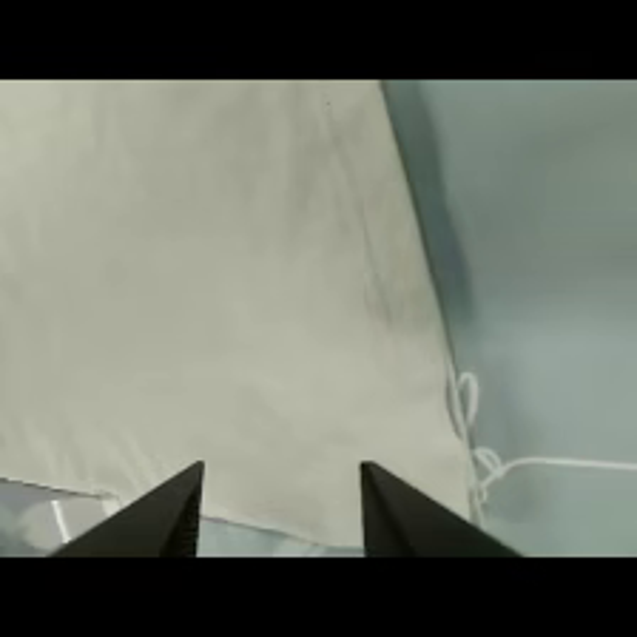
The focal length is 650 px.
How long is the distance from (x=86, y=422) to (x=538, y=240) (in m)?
0.24

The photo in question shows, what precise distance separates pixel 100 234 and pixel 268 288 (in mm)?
85

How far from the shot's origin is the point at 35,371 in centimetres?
34.0

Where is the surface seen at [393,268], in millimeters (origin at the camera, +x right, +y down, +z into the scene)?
(36, -26, 198)

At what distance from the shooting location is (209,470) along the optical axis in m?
0.29

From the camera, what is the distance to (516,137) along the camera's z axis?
165 mm

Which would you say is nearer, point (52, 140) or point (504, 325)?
point (504, 325)

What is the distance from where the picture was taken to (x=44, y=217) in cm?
28.6

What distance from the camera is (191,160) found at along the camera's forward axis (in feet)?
0.74

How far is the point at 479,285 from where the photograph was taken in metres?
0.18

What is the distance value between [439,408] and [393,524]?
5.9 centimetres

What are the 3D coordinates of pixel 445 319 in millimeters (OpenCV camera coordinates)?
(50, -10, 195)

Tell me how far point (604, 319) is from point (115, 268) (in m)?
0.19

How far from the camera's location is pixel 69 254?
0.29 m

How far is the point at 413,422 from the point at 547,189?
8.5cm

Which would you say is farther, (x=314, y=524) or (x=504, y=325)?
(x=314, y=524)

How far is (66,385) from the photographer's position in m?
0.33

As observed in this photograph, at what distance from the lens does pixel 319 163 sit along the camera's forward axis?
7.81 inches

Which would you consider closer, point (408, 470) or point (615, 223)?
point (615, 223)

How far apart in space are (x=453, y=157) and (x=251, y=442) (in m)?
0.14

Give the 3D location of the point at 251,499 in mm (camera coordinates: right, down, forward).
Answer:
(-11, 62, 280)
